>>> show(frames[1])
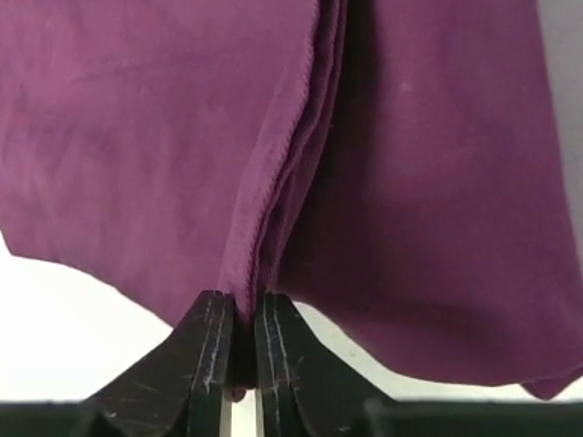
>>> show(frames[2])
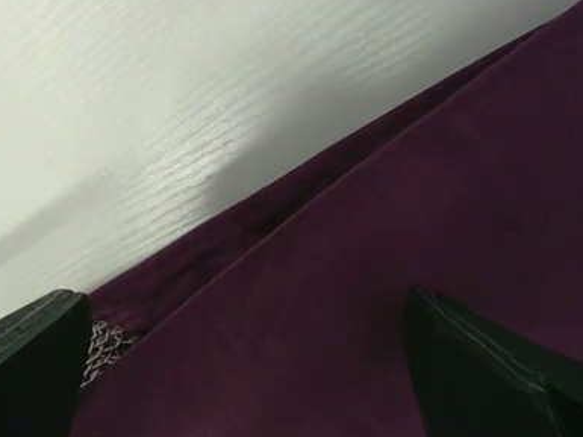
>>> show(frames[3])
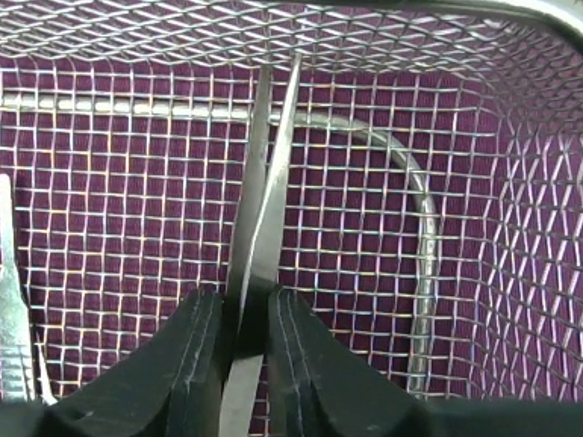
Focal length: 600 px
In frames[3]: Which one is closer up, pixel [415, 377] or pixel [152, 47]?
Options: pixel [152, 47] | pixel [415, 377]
pixel [152, 47]
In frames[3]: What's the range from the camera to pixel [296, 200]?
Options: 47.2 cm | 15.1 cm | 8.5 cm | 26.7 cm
15.1 cm
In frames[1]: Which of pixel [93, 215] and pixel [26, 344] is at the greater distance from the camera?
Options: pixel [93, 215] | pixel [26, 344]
pixel [26, 344]
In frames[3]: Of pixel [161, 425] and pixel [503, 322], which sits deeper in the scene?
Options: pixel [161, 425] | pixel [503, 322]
pixel [503, 322]
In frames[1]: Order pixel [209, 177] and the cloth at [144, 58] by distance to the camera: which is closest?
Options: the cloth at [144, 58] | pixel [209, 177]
pixel [209, 177]
